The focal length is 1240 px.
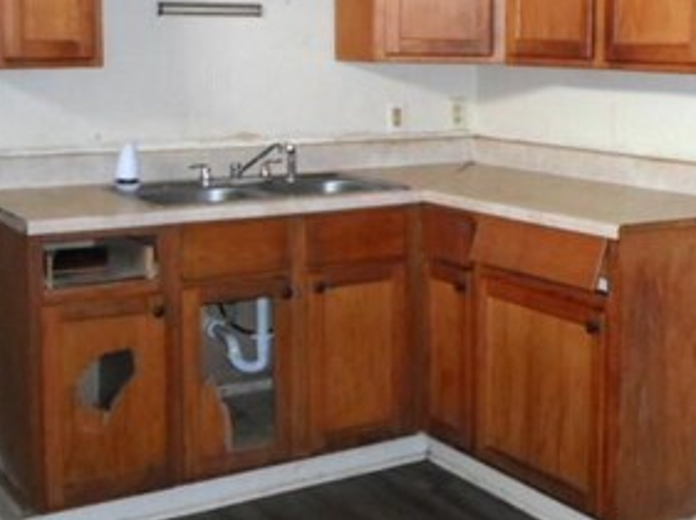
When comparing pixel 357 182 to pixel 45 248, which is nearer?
pixel 45 248

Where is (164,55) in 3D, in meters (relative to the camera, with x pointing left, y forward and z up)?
(0.61, 4.20, 0.68)

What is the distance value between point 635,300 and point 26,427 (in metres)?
1.71

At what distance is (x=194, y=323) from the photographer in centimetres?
369

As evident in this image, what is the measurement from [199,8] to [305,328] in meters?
1.17

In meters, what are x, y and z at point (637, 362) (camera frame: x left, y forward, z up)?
(-0.76, 3.23, -0.27)

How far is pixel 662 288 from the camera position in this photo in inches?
127

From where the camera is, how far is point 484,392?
377cm

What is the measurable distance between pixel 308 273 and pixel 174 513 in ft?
2.60

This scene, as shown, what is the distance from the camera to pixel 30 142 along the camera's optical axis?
13.2 feet

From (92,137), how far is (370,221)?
95 cm

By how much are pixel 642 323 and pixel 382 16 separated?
5.03 ft

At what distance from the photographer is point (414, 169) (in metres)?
4.57

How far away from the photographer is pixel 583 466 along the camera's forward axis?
3380 millimetres

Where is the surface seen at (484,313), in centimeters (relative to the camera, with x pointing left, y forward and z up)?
(-41, 373, -16)

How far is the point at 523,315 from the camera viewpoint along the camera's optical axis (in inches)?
140

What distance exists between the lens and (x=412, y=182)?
4217 mm

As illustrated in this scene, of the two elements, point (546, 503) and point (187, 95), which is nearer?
point (546, 503)

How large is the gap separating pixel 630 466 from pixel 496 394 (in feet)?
1.87

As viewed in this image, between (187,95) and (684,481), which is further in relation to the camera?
(187,95)

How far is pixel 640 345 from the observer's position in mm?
3223
